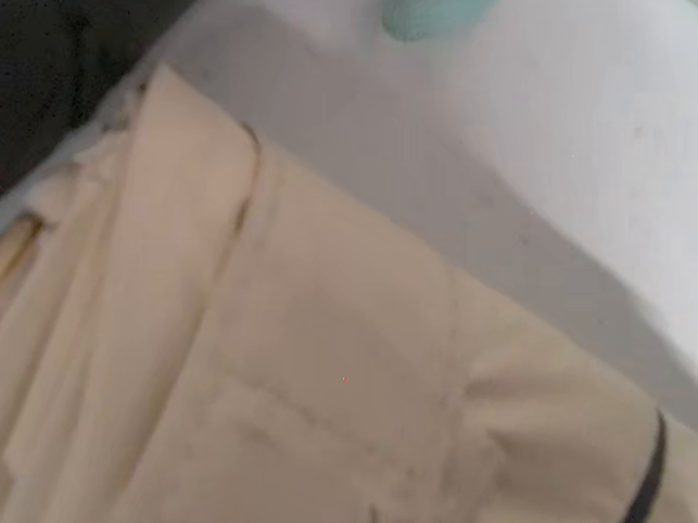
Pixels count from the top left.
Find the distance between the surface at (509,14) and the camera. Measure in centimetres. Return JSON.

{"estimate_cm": 13.0}

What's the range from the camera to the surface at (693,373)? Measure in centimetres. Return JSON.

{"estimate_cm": 14.7}

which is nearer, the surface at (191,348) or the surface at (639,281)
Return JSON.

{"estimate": "surface at (191,348)"}

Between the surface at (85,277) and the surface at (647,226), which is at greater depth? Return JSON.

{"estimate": "surface at (647,226)"}

